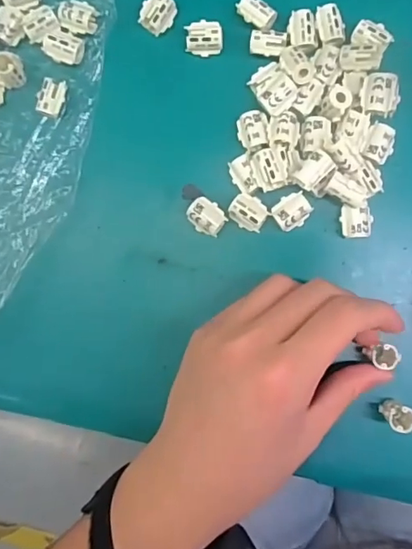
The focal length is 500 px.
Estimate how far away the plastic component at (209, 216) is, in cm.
29.9
